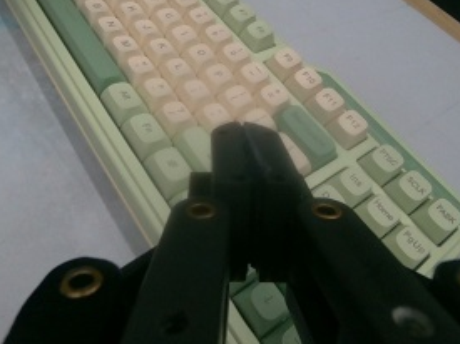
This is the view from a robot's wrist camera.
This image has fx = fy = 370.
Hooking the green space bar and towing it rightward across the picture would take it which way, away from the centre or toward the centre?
toward the centre
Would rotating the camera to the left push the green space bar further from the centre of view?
no
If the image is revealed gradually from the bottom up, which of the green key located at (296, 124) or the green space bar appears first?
the green key
